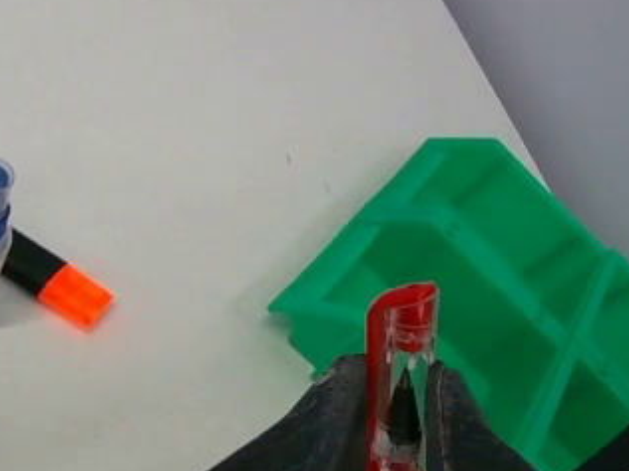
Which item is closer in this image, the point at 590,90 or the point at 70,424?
the point at 70,424

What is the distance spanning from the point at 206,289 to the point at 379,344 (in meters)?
0.384

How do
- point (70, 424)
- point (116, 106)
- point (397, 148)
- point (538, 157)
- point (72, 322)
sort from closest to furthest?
point (70, 424) → point (72, 322) → point (116, 106) → point (397, 148) → point (538, 157)

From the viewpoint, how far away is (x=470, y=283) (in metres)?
0.544

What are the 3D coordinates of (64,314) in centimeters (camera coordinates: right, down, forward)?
(-13.8, 4.5, 45.9)

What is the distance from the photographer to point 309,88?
666 mm

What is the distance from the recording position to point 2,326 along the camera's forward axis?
0.445m

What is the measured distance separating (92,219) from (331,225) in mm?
175

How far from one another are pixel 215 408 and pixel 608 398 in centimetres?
27.8

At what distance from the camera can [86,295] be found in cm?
46.1

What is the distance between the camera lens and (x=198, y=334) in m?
0.496

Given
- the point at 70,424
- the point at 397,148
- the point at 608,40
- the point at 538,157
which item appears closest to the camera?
the point at 70,424

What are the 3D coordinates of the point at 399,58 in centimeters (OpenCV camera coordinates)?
(8.2, -16.7, 75.0)

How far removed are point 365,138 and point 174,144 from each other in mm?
172

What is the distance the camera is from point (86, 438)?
43.3 centimetres

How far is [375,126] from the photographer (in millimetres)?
682

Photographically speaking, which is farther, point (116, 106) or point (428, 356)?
point (116, 106)

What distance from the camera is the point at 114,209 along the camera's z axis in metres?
0.517

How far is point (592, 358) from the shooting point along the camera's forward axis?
537 millimetres

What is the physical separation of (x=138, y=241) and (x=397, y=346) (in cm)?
39.3

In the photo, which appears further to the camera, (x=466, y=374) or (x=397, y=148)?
(x=397, y=148)

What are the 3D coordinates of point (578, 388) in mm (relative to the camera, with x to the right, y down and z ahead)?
(193, 112, 546)

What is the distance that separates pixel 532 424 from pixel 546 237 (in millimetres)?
205
